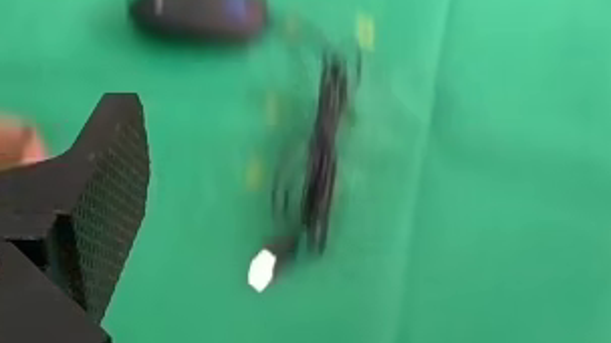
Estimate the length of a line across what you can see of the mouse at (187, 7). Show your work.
Real size ≈ 10.4 cm
Opposite edges: (129, 2), (268, 14)
Apparent size = √((268 - 129)² + (14 - 2)²) = 140 px
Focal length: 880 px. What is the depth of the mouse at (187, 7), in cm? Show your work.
Depth = focal length × real size / apparent size = 880 × 10.4 / 140 = 65.4 cm
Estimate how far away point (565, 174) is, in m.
0.58
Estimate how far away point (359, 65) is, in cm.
64.5
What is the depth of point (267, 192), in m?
0.58
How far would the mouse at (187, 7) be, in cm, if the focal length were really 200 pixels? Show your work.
Depth = focal length × real size / apparent size = 200 × 10.4 / 140 = 14.9 cm
